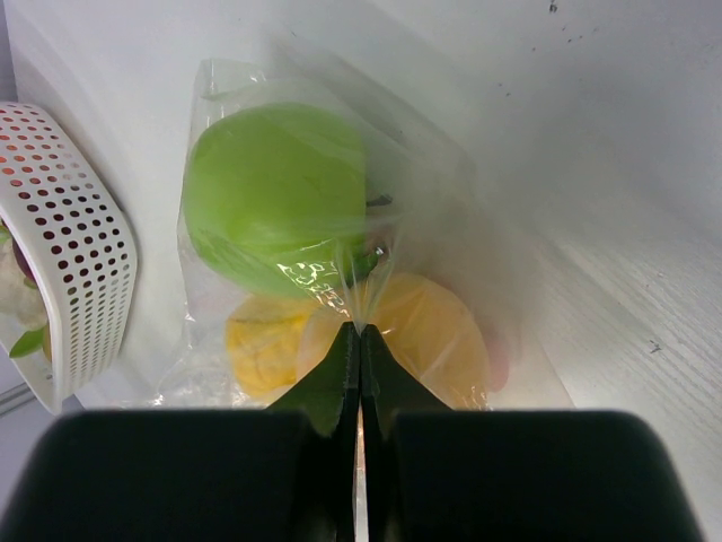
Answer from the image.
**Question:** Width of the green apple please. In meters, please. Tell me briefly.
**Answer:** Around 0.072 m, I'd say.

